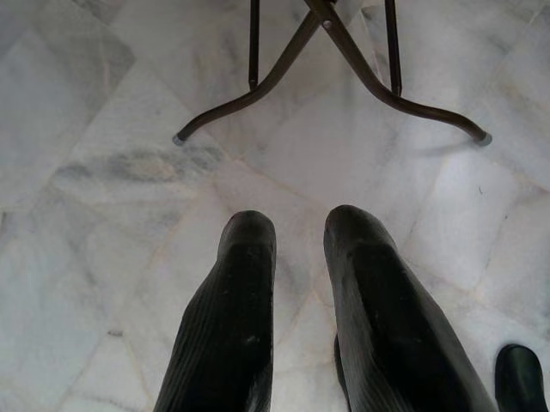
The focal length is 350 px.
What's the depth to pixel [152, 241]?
734 mm.

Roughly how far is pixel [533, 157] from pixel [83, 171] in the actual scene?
946 mm.

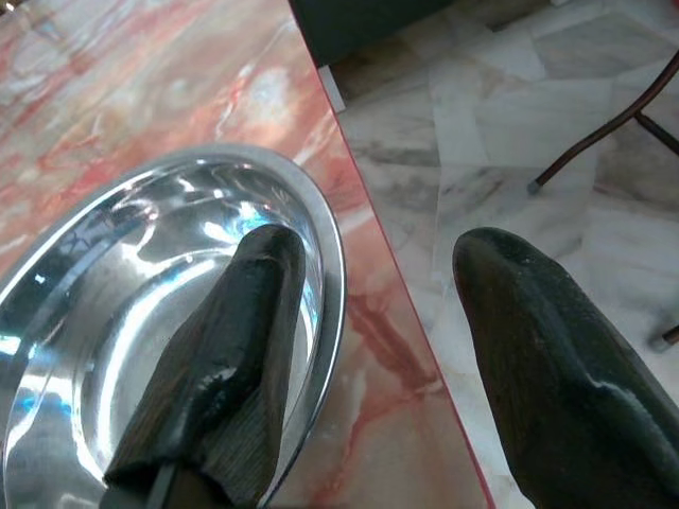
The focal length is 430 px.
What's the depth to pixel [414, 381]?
134 mm.

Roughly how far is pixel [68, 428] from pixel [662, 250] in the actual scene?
972 mm.

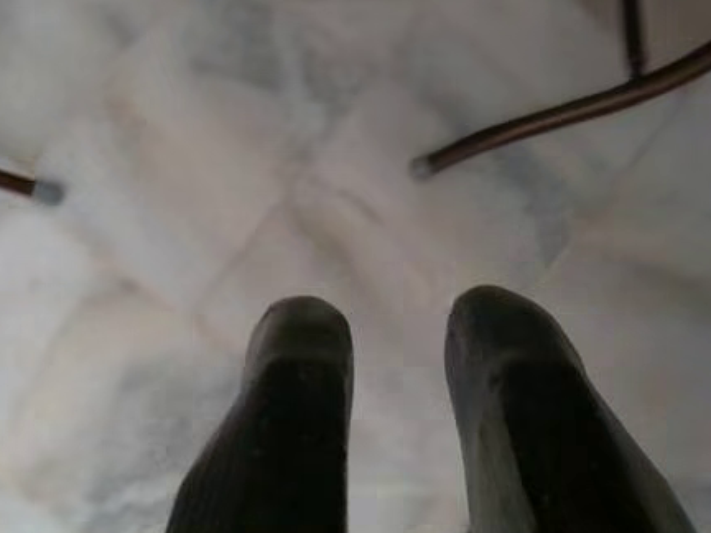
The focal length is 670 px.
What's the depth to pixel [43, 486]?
688 mm.

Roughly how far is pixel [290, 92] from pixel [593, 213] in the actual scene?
373 mm.

